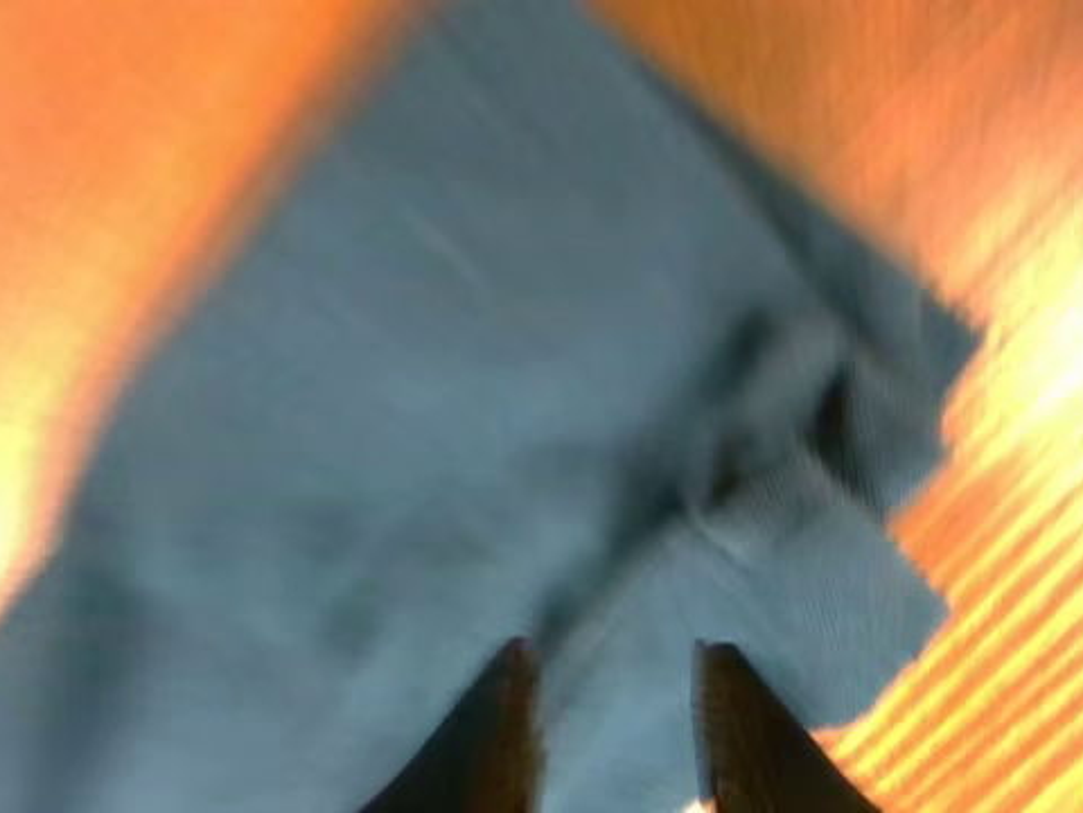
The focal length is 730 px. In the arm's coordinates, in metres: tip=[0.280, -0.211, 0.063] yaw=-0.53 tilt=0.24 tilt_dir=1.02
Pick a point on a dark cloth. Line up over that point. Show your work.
Dark cloth: pixel (533, 407)
Going straight down, the gripper lands at: (634, 494)
Offset right in the image ≈ -0.022 m
Offset up in the image ≈ 0.020 m
Image right, in the arm's axes = (cos(yaw), sin(yaw)) = (cos(-0.53), sin(-0.53)) = (0.863, -0.506)
Image up, in the arm's axes = (-sin(yaw), cos(yaw)) = (0.506, 0.863)
Move = offset right × image right + offset up × image up = -0.022 × (0.863, -0.506) + 0.020 × (0.506, 0.863) = (-0.009, 0.028) m
New position = tip + move = (0.280, -0.211) + (-0.009, 0.028) = (0.271, -0.183) m
Length of the move = √((-0.009)² + 0.028²) = 0.029 m
Already lined up (within 0.02 m)? 0.029 ≥ 0.02, so no
